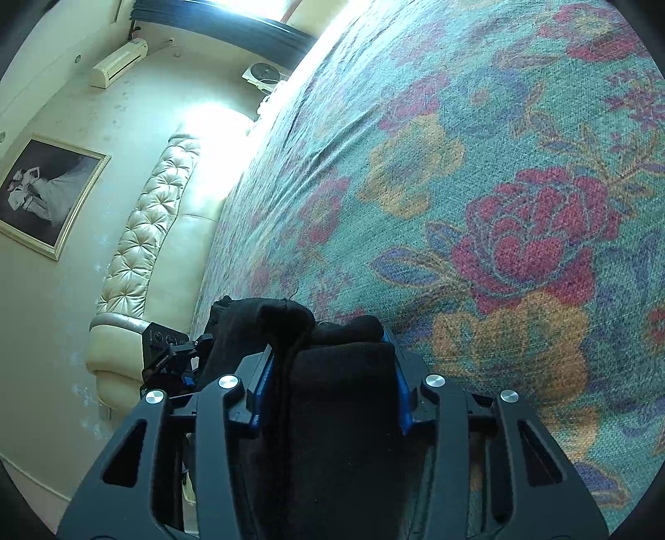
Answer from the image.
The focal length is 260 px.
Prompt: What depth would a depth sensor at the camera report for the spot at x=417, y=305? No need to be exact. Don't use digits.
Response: eleven centimetres

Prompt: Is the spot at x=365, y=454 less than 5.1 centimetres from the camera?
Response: no

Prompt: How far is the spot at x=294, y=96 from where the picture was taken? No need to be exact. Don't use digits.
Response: sixty-four centimetres

